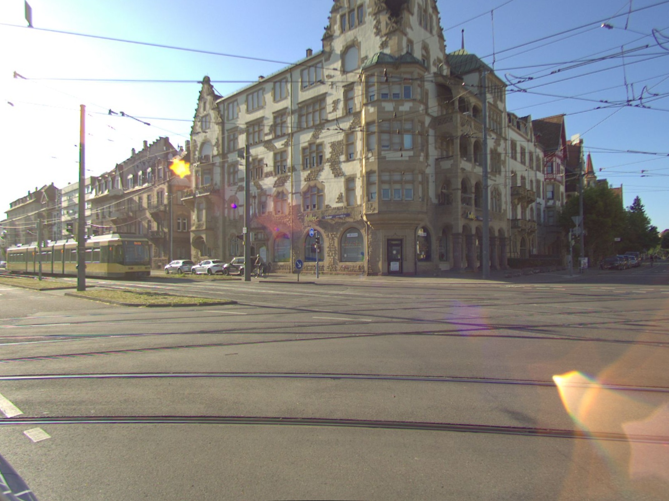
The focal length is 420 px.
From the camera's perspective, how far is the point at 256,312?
1059 centimetres

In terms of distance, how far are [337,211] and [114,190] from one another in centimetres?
4502

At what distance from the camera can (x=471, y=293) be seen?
15.8 metres

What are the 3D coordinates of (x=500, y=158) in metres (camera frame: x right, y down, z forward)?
(15.69, -8.49, 40.12)

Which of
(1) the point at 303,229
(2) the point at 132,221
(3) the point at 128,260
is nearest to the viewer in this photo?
(3) the point at 128,260

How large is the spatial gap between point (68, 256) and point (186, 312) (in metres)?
31.7

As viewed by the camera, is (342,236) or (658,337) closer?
(658,337)

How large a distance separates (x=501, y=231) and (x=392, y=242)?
14955 millimetres

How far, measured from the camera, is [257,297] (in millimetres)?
14727

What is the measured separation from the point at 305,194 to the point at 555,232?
40503 millimetres

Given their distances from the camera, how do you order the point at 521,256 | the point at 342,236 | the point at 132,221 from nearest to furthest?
the point at 342,236 < the point at 521,256 < the point at 132,221

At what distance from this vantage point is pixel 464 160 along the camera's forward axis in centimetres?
3409

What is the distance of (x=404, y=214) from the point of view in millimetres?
30376

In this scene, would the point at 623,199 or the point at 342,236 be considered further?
the point at 623,199

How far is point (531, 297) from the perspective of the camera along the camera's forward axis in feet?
45.2

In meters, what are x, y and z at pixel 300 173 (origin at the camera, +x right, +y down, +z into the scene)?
(-3.01, -6.67, 37.01)

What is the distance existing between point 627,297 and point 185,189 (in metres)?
51.2

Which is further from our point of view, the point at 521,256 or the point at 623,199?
the point at 623,199

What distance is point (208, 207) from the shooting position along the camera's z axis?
45.6m

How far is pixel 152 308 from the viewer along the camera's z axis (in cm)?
1168

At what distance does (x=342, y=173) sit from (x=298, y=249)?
7.91 m

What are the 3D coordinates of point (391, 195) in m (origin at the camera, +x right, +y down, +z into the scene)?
(4.09, -3.86, 30.30)

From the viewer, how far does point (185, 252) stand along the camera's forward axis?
181 feet
